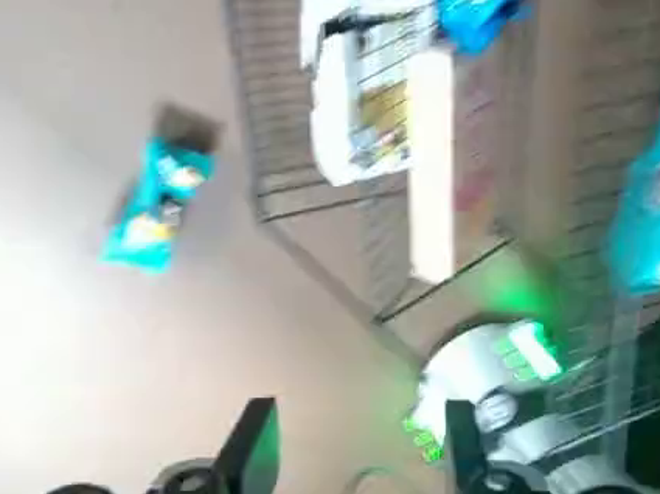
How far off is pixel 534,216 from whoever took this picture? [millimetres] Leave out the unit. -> 664
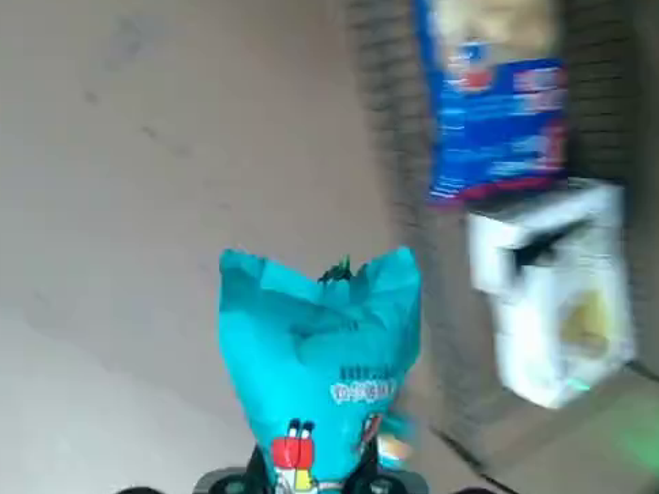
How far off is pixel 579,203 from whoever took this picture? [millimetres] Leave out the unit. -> 374
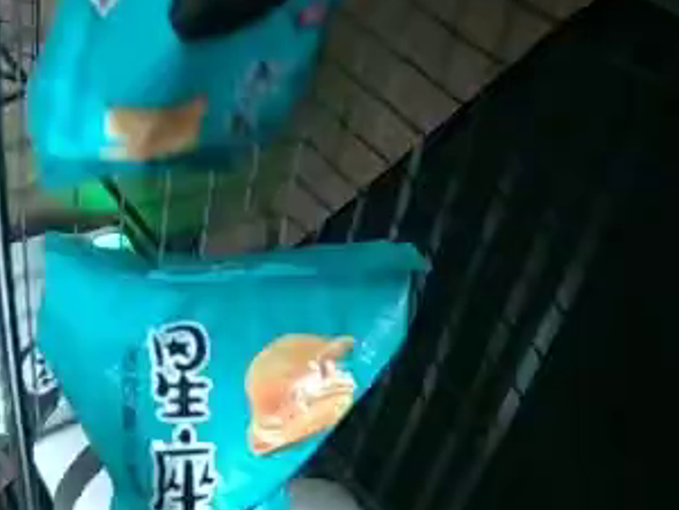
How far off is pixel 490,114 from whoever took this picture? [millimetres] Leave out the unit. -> 881
